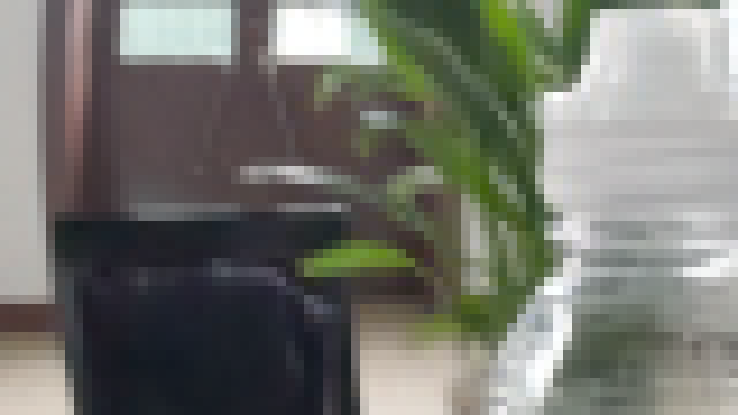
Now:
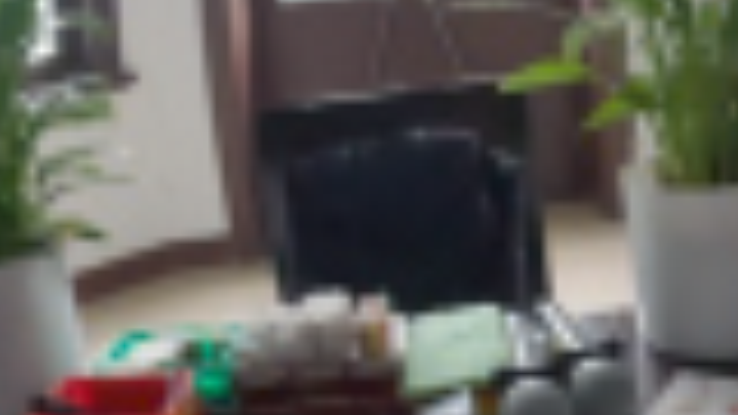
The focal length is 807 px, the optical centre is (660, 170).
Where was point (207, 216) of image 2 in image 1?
[31, 281]
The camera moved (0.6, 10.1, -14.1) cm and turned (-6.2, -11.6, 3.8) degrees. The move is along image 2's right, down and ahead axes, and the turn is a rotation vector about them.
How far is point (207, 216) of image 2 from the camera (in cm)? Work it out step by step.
In image 1: (31, 281)
Lens distortion: too large to triangulate
Estimated depth ≈ 334.1 cm
